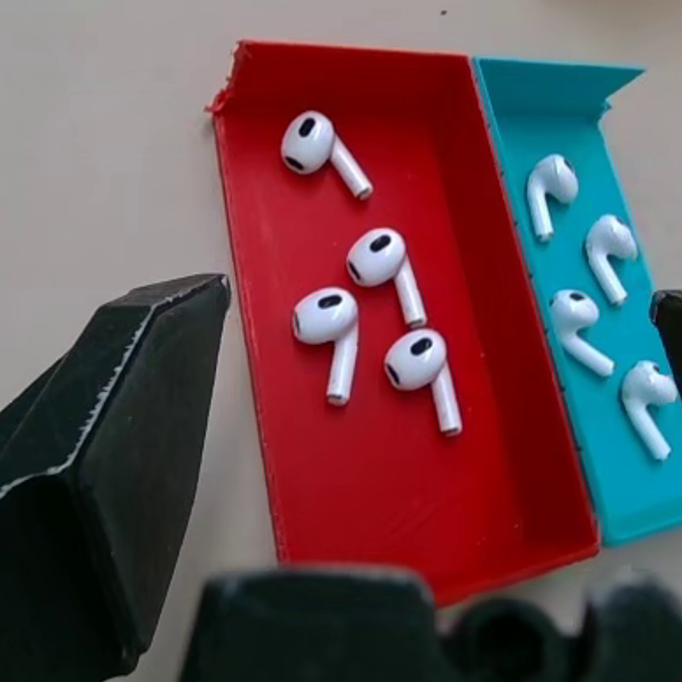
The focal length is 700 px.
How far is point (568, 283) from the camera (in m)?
0.232
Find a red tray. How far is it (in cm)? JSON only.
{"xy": [482, 508], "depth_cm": 19.1}
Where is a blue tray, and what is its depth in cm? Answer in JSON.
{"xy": [544, 108], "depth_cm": 25.1}
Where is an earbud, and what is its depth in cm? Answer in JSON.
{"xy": [415, 362], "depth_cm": 19.0}
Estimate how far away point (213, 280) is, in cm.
10.1
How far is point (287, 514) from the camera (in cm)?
17.2
